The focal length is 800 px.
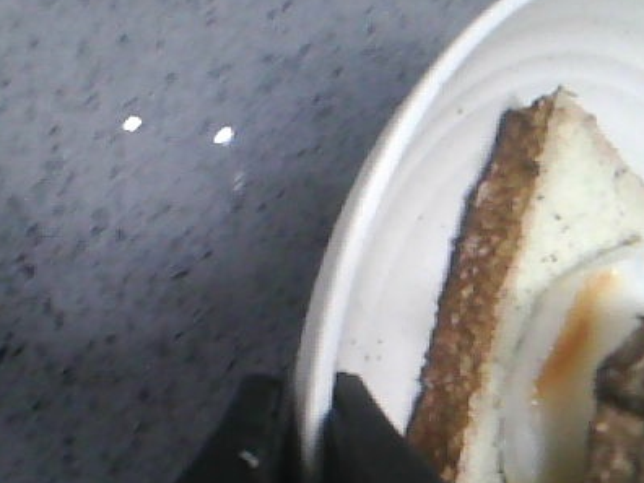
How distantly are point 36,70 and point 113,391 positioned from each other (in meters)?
0.073

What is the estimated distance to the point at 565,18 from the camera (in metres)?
0.172

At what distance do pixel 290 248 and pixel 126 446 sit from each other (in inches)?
2.48

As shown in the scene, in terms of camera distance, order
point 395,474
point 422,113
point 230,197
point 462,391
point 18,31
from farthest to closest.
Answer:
point 230,197
point 18,31
point 462,391
point 422,113
point 395,474

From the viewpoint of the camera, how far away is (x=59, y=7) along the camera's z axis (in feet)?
0.594

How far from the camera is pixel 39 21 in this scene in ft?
0.584

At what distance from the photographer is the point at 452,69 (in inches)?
5.46

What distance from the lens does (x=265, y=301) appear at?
0.645 ft

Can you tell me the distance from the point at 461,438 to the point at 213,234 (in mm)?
77

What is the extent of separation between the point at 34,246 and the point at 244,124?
61mm

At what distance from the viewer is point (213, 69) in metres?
0.200

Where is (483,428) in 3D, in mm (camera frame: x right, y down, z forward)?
(31, 35, 152)

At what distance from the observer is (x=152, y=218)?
184 mm

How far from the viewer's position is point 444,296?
0.544 feet

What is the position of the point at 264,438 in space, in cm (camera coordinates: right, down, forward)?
(-0.7, 2.5, 10.0)

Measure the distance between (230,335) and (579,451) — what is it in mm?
81

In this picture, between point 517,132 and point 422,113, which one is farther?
point 517,132

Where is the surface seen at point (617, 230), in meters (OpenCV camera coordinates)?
(0.063, -0.002, 0.174)

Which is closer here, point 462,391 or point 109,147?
point 462,391

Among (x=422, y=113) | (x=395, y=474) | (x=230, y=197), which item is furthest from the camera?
(x=230, y=197)

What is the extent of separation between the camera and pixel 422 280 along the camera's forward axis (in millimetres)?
164

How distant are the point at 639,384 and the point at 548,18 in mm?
76

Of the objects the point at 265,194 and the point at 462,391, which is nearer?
the point at 462,391
